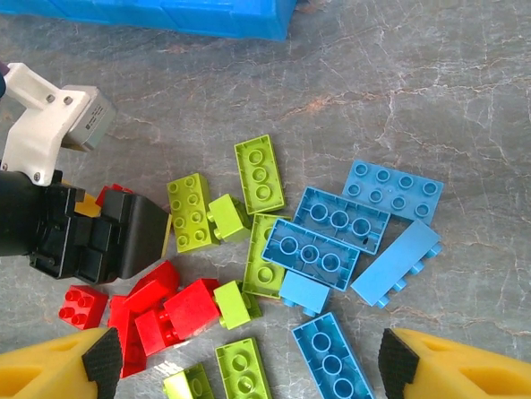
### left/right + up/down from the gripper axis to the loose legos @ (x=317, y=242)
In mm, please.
The gripper should go 50 mm to the right and 60 mm down.

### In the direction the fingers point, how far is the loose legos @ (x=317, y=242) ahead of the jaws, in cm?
15.2 cm forward.

